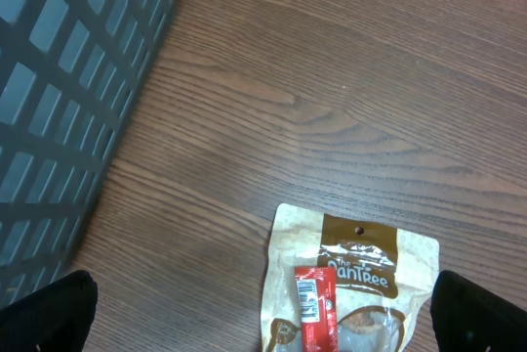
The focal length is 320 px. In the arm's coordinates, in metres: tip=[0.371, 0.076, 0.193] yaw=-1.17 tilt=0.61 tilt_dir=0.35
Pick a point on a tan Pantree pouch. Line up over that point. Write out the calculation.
Tan Pantree pouch: at (382, 257)
Going straight down, the gripper lands at: (248, 245)
Gap right in the picture ≈ 0.122 m
Gap up in the picture ≈ -0.009 m
Picture right, in the arm's axes = (cos(yaw), sin(yaw)) = (cos(-1.17), sin(-1.17)) = (0.390, -0.921)
Picture up, in the arm's axes = (-sin(yaw), cos(yaw)) = (0.921, 0.390)
Move = gap right * picture right + gap up * picture up = 0.122 * (0.390, -0.921) + (-0.009) * (0.921, 0.390) = (0.039, -0.116) m
Goal = tip + move = (0.371, 0.076) + (0.039, -0.116) = (0.410, -0.040) m
Distance to move = sqrt(0.039^2 + (-0.116)^2) = 0.122 m
Lined up already (within 0.02 m)? 0.122 >= 0.02, so no
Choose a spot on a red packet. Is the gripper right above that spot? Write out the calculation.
Red packet: at (314, 278)
Going straight down, the gripper lands at: (248, 245)
Gap right in the picture ≈ 0.058 m
Gap up in the picture ≈ -0.026 m
Picture right, in the arm's axes = (cos(yaw), sin(yaw)) = (cos(-1.17), sin(-1.17)) = (0.390, -0.921)
Picture up, in the arm's axes = (-sin(yaw), cos(yaw)) = (0.921, 0.390)
Move = gap right * picture right + gap up * picture up = 0.058 * (0.390, -0.921) + (-0.026) * (0.921, 0.390) = (-0.001, -0.064) m
Goal = tip + move = (0.371, 0.076) + (-0.001, -0.064) = (0.370, 0.012) m
Distance to move = sqrt((-0.001)^2 + (-0.064)^2) = 0.064 m
Lined up (within 0.02 m)? 0.064 >= 0.02, so no
